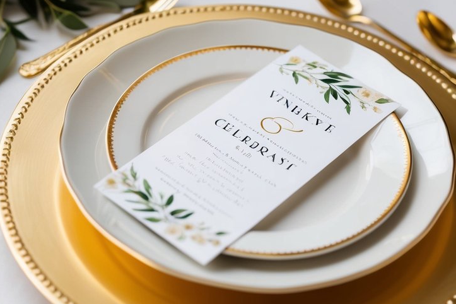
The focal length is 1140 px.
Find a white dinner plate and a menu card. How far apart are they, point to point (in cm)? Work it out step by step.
White dinner plate: at (232, 268), depth ≈ 69.5 cm
Menu card: at (246, 152), depth ≈ 75.5 cm
Difference across the image ≈ 6.4 cm
Depth difference = 75.5 - 69.5 = 6.0 cm
Total distance = sqrt(difference across the image^2 + depth difference^2) = sqrt(6.4^2 + 6.0^2) = 8.8 cm
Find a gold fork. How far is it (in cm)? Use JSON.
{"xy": [147, 6], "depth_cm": 91.5}
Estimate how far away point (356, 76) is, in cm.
81.3
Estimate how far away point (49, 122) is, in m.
0.783
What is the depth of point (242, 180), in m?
0.737
